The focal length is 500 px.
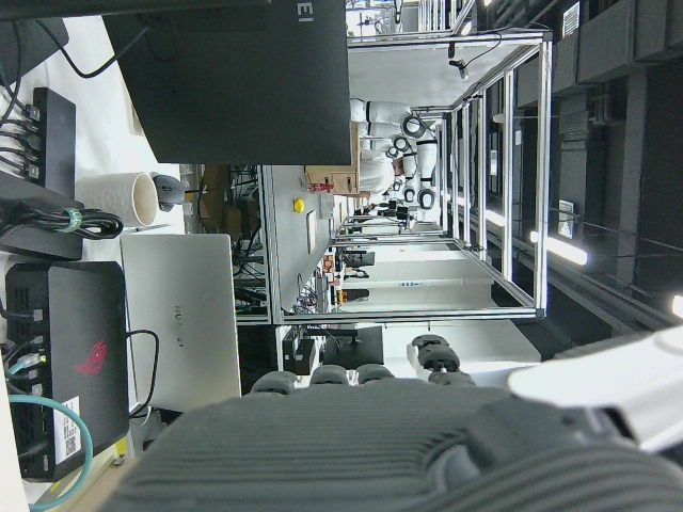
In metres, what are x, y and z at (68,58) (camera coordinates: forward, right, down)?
(0.672, -0.374, -0.275)

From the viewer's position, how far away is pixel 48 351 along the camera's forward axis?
61.7cm

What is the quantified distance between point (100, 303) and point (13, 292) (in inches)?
4.91

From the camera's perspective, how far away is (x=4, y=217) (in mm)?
543

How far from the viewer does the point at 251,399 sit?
10.0 cm

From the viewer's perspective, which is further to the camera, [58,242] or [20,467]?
[58,242]

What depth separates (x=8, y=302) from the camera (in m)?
0.600

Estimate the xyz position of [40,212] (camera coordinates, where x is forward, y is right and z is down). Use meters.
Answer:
(0.564, -0.346, -0.054)

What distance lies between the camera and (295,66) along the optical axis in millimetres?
677

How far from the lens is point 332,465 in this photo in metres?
0.080

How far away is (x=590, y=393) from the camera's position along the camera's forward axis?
9.2 cm

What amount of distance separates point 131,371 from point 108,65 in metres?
0.494

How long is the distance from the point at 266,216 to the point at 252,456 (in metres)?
1.790

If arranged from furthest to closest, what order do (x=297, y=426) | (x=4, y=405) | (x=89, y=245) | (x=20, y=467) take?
(x=89, y=245), (x=20, y=467), (x=4, y=405), (x=297, y=426)

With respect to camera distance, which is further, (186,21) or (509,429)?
(186,21)

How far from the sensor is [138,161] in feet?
2.739

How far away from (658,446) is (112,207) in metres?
0.726

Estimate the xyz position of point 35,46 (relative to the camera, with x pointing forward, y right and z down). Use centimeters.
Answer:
(62.2, -38.8, -27.0)

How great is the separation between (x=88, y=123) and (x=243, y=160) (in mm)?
235

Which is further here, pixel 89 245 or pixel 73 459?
pixel 89 245

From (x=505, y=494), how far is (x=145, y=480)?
5.7 cm

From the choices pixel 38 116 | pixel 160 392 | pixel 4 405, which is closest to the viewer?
pixel 4 405

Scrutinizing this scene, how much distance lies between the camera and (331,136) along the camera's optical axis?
2.522 feet
